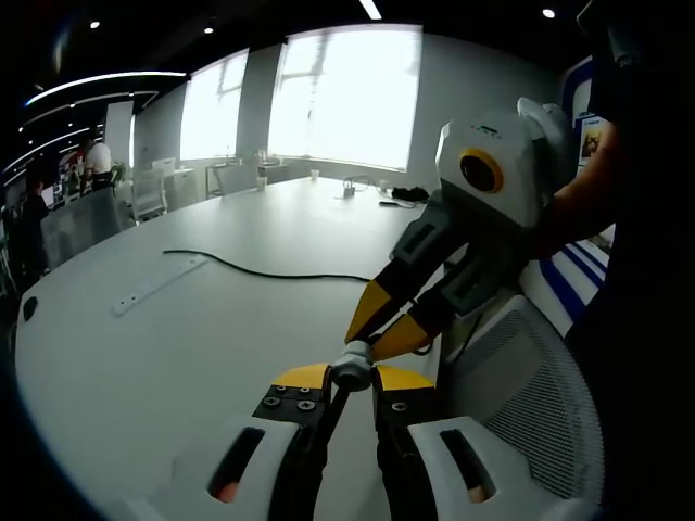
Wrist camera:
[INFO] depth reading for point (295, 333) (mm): 360
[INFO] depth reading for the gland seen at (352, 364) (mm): 105
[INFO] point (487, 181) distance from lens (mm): 102
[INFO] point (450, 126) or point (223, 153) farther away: point (223, 153)
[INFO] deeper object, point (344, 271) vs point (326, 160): point (326, 160)
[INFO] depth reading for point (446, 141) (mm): 109
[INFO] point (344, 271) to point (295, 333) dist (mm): 234
